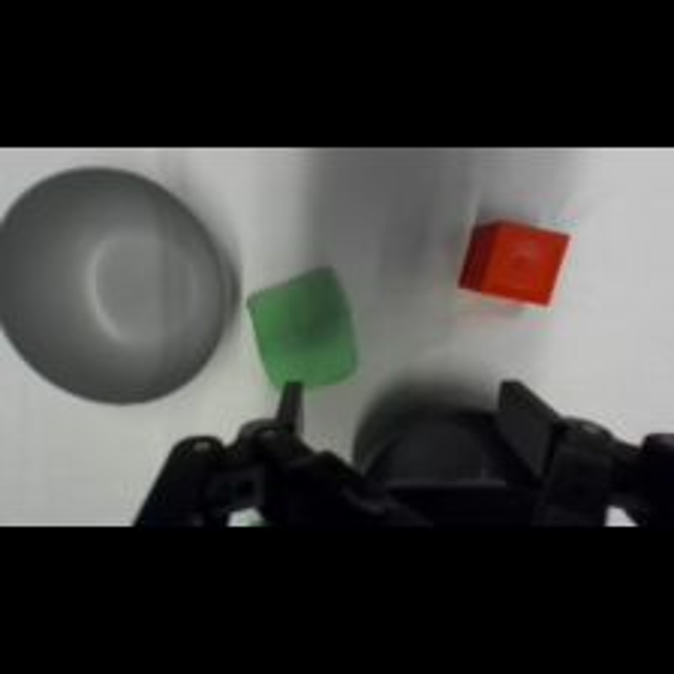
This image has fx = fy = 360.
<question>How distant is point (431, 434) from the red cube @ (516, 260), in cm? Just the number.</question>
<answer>18</answer>
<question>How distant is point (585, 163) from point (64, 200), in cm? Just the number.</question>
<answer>43</answer>
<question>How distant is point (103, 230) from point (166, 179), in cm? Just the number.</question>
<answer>7</answer>
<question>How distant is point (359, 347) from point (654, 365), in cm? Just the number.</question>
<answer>28</answer>
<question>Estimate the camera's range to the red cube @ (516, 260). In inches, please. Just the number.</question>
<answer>11</answer>
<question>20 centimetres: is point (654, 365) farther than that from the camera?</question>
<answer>Yes</answer>
